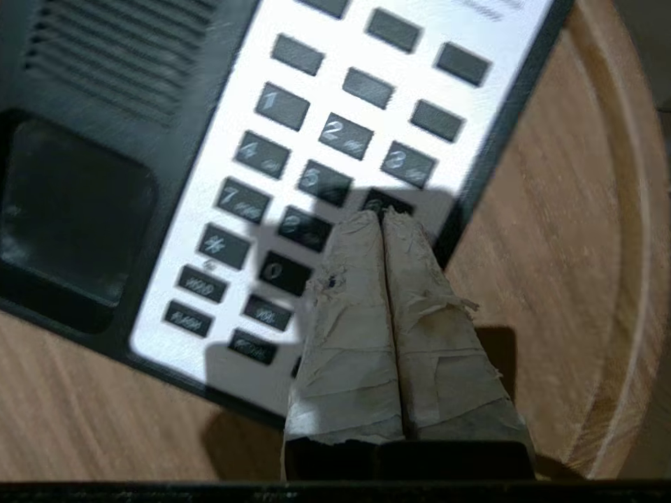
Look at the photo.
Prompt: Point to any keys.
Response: (310,179)

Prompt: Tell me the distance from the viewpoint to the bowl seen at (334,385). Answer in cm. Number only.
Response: Not in this picture.

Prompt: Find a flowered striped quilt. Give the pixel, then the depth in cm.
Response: No flowered striped quilt in view.

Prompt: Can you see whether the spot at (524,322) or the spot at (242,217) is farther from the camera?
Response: spot at (524,322)

